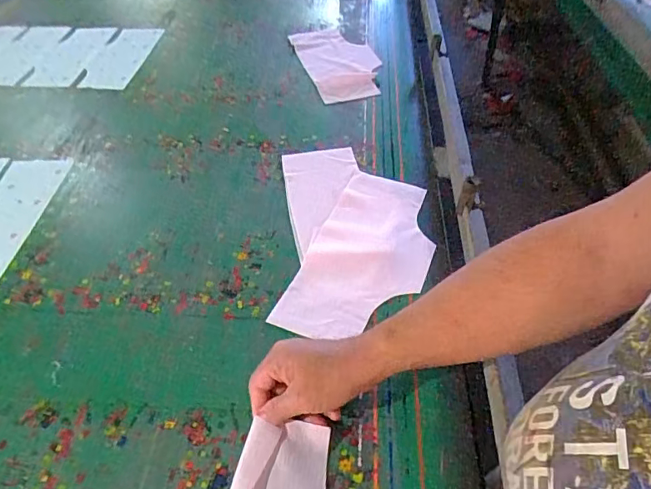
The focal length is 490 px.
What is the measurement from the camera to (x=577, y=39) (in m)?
1.318

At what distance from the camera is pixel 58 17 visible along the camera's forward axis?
1.354 m

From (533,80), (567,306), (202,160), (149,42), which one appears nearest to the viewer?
(567,306)

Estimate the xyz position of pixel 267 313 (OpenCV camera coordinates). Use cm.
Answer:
(-7.3, 8.8, 63.0)

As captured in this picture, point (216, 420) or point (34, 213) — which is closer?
point (216, 420)

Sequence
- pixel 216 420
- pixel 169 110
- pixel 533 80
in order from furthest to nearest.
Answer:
pixel 533 80 → pixel 169 110 → pixel 216 420

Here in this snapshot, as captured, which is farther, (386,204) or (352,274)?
(386,204)

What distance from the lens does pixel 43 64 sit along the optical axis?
42.87 inches

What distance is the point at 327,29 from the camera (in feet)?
3.886

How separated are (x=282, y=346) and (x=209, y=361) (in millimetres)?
120

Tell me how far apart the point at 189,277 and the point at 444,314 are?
368 millimetres

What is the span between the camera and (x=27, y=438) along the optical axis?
532mm

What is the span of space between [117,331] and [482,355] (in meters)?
0.436

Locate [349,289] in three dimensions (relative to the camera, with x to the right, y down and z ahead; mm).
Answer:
(32, 60, 642)

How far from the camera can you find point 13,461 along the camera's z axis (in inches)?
20.27

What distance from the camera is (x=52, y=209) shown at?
0.783 m

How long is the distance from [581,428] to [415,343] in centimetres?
16.5

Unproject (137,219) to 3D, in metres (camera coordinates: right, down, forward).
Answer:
(-0.281, -0.037, 0.751)

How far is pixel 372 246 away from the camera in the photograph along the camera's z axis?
0.689m

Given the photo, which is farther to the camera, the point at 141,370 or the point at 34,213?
the point at 34,213

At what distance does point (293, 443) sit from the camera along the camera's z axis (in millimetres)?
492

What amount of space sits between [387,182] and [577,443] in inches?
20.69

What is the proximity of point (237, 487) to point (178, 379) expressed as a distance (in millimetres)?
156
